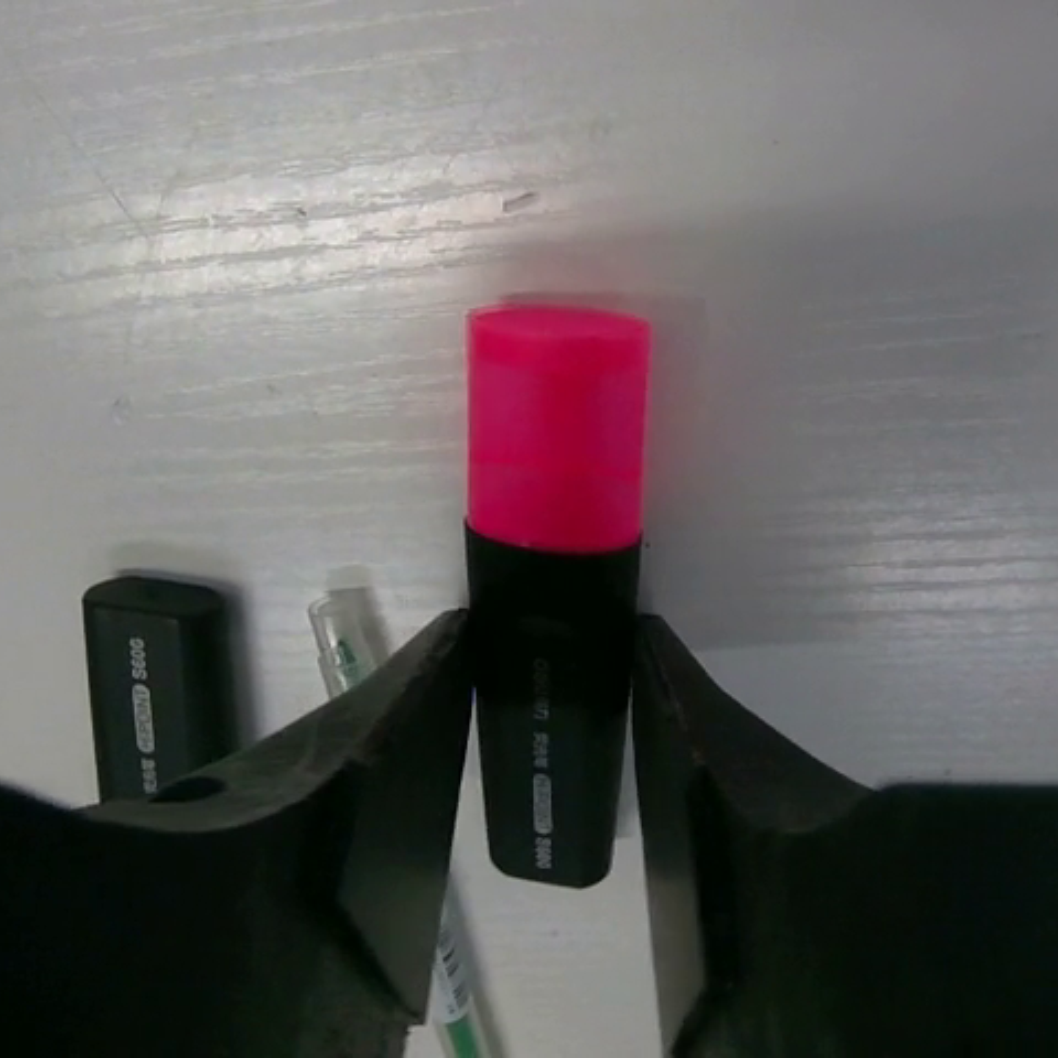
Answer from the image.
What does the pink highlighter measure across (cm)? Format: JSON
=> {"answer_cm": 2.6}
